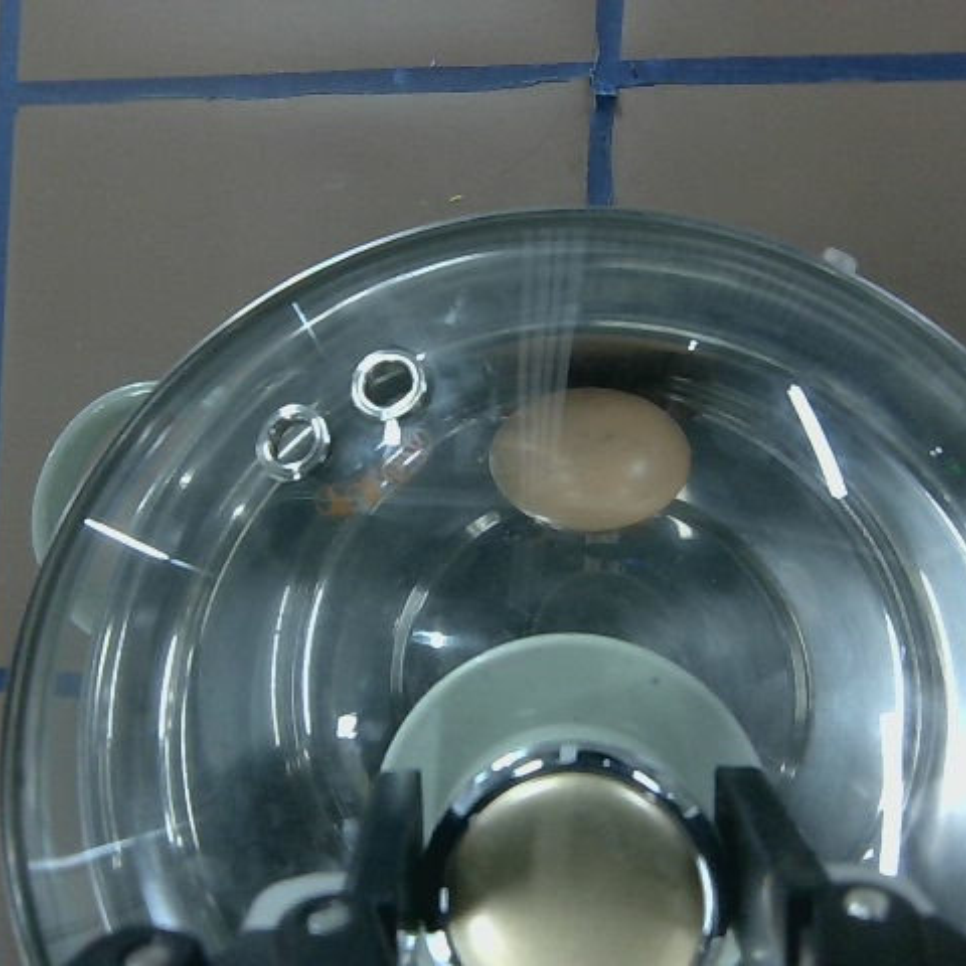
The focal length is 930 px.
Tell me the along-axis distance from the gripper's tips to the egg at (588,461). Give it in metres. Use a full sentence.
The forward offset of the egg at (588,461) from the gripper's fingertips along the tool axis is 0.126 m.

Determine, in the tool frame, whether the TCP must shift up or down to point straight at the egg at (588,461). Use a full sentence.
In the end effector's frame, the vertical direction toward the egg at (588,461) is up.

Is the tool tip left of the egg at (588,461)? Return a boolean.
true

